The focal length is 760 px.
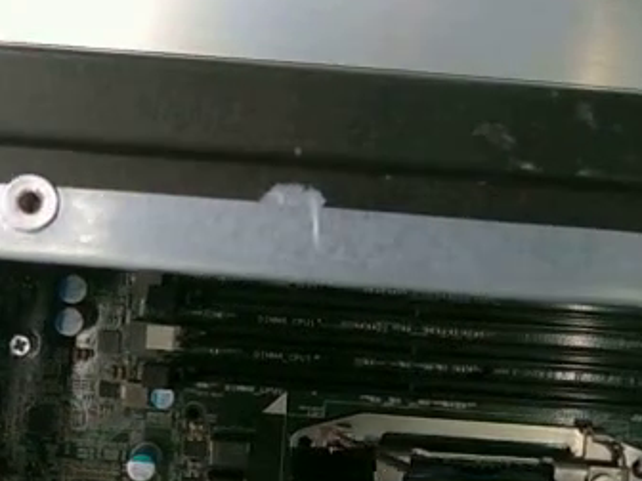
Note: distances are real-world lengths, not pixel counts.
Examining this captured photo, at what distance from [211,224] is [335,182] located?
11 millimetres

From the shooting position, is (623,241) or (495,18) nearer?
(623,241)

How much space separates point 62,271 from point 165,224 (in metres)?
0.156

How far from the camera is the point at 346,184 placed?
66 millimetres

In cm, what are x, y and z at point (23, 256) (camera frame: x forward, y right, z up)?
(6.6, -2.6, -0.1)

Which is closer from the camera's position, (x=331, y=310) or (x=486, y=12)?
(x=331, y=310)

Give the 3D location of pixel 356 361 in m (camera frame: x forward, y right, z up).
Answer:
(0.215, 0.010, -0.034)

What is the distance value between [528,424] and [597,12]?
0.130 metres

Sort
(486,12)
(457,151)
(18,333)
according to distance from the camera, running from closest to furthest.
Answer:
1. (457,151)
2. (18,333)
3. (486,12)

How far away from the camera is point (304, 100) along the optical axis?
65 millimetres

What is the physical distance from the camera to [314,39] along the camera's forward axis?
23.5 centimetres

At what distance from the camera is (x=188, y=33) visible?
23.2 cm

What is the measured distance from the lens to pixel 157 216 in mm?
66

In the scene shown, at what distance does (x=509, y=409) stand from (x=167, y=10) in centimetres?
15.6

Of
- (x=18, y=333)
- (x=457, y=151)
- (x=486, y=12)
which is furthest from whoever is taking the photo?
(x=486, y=12)

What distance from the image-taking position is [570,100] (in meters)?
0.066

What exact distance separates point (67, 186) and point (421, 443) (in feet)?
0.557

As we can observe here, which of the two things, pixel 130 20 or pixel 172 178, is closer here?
pixel 172 178

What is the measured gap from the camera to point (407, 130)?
6.5cm

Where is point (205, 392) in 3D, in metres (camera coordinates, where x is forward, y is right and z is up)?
(0.214, -0.032, -0.042)

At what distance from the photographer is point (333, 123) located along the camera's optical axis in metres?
0.065

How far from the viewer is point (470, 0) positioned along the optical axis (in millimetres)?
239
